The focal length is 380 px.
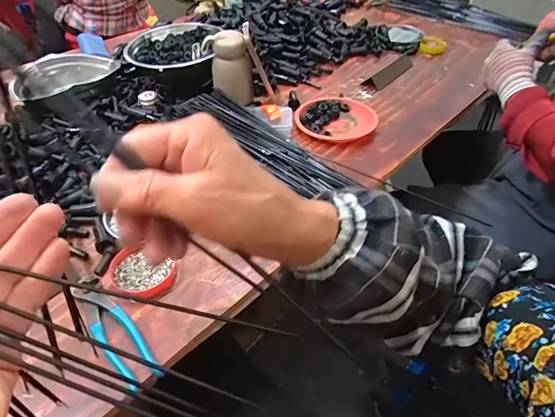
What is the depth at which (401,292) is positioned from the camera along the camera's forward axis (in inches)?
9.91

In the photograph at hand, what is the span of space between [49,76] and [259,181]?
0.776m

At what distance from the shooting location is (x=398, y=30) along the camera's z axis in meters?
1.112

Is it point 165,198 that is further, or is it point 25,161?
point 25,161

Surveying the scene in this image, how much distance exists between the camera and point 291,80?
2.968 feet

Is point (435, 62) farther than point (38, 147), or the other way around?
point (435, 62)

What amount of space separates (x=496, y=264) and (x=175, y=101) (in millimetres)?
693

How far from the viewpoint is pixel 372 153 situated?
68.0 centimetres

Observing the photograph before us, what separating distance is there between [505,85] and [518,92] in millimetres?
47

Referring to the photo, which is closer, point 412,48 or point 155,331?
point 155,331

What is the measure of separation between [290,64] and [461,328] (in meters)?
0.785

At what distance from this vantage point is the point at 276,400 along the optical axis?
0.540 meters

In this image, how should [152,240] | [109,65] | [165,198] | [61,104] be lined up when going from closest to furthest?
[165,198] → [152,240] → [61,104] → [109,65]

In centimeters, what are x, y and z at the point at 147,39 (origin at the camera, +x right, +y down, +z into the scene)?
(-29.3, -38.2, 87.0)

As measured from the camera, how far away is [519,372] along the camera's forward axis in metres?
0.236

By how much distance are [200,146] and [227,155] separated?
16 mm

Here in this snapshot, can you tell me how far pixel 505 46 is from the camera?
2.158 feet

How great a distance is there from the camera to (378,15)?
125.9 cm

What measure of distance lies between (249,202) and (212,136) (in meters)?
0.043

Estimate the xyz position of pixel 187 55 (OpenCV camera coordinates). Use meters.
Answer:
(-0.202, -0.344, 0.865)

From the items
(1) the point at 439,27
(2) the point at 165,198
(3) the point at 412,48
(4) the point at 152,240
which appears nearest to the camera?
(2) the point at 165,198

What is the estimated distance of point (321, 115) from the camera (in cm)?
76.3

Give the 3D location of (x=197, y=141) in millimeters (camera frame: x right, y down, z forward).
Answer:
(-44, -37, 211)
